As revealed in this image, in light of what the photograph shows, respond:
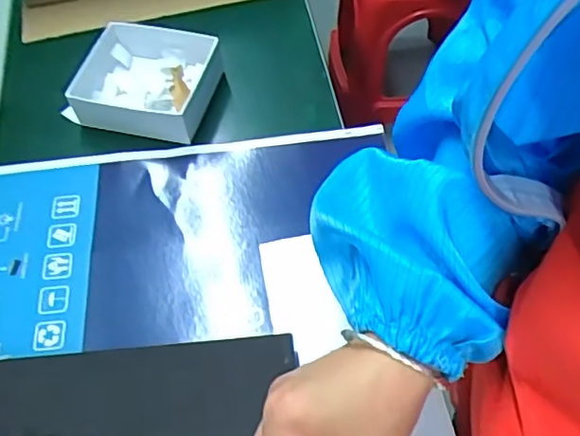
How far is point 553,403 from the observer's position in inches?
8.76

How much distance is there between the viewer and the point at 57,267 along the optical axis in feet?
1.457

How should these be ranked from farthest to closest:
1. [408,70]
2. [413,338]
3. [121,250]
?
[408,70], [121,250], [413,338]

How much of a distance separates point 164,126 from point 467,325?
313mm

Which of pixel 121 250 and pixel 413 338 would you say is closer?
pixel 413 338

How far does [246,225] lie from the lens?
456 millimetres

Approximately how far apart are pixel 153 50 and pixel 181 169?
0.419 feet

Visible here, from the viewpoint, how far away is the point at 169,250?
1.461 feet

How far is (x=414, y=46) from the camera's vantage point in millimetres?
1487

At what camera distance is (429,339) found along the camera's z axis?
268mm

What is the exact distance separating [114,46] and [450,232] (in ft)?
1.280

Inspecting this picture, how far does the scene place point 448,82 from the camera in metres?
0.282

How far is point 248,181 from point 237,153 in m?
0.028

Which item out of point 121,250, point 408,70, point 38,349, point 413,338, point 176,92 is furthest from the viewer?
point 408,70

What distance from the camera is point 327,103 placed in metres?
0.518

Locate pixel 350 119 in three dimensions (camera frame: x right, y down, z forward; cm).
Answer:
(13.2, -21.3, 130.7)

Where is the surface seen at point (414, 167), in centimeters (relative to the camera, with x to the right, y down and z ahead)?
(5.9, -2.4, 28.2)

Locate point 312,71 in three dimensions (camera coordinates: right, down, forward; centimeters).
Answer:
(2.1, -13.3, 54.6)

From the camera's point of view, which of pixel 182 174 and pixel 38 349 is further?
pixel 182 174

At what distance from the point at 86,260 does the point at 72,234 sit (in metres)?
0.026

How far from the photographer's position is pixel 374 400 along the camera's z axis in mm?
266

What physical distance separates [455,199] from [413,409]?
0.316ft

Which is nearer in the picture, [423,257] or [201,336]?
[423,257]
